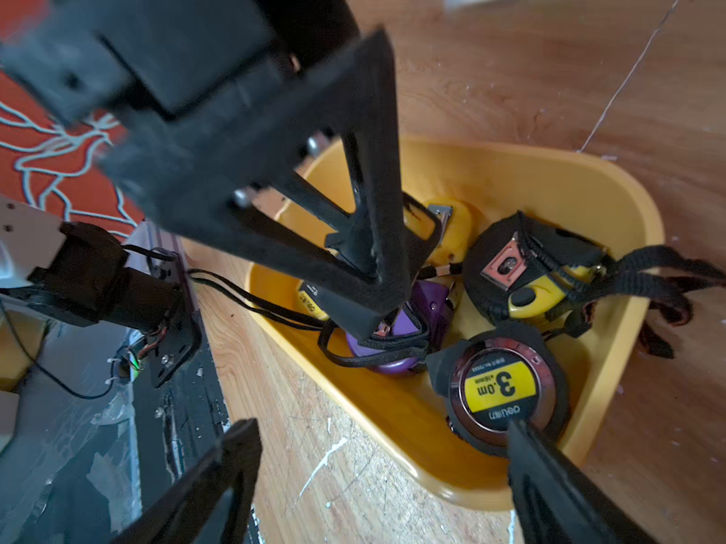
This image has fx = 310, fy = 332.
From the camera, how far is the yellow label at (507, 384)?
14.6 centimetres.
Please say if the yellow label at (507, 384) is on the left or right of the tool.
Right.
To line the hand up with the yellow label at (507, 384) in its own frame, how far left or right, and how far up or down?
5.6 centimetres right, 2.5 centimetres down.
